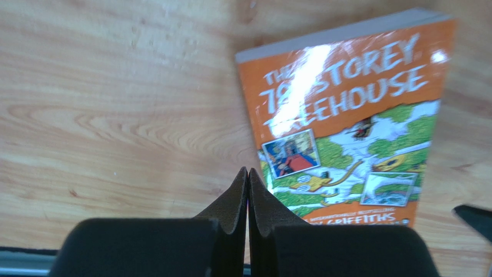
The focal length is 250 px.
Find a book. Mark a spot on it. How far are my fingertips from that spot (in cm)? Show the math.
Where the fingertips would meet: pixel (248, 172), depth ≈ 14.9 cm
Book: pixel (344, 83), depth ≈ 16.4 cm
Ahead = object depth - fingertip depth = 16.4 - 14.9 = 1.5 cm
Right of the fingertips ≈ 6.3 cm
Down from the fingertips ≈ -5.7 cm
Distance = √(ahead² + right² + down²) = √(1.5² + 6.3² + (-5.7)²) = 8.6 cm
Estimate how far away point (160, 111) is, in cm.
19.2
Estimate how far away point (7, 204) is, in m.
0.224
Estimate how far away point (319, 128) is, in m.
0.183
